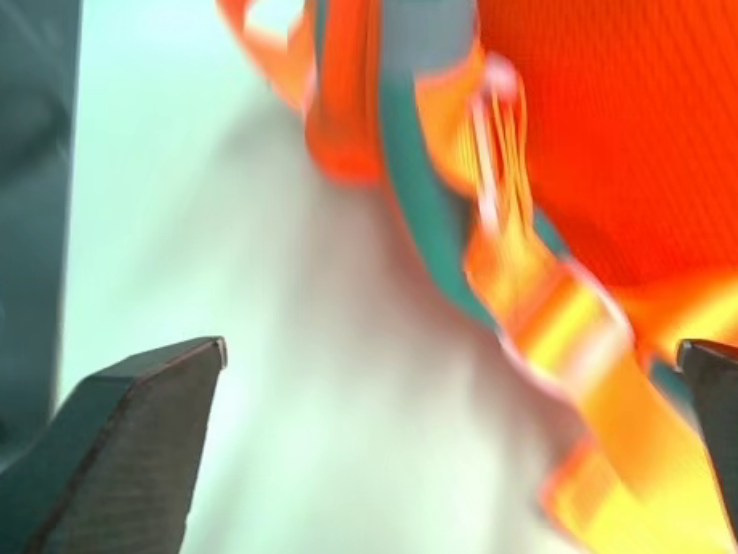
Q1. Is the surface at (698, 386) in excess of 4.7 cm from the lens?
A1. Yes.

Q2. What's the camera depth reading for the surface at (477, 549)? Report lengths in cm.
A2. Depth: 16.5 cm.

Q3. Need depth of the surface at (395, 429) from the camera. Report lengths in cm.
A3. 18.5 cm or so.

Q4. Which is farther from the spot the photo was taken from, the surface at (238, 472) or the surface at (194, 362)?
A4. It would be the surface at (238, 472).

Q5. Let me know the depth of the surface at (111, 439). Report lengths in cm.
A5. It's 6.6 cm away.

Q6. What is the distance between the surface at (698, 386) and the surface at (238, 472), measured point to point? Report lengths in cm.
A6. Straight line: 12.7 cm.

Q7. need distance the surface at (194, 362) to the surface at (111, 439)
Report lengths in cm.
A7. Roughly 2.6 cm.

Q8. What's the range from the camera to the surface at (416, 400)? Report lengths in cm.
A8. Close to 19.0 cm.

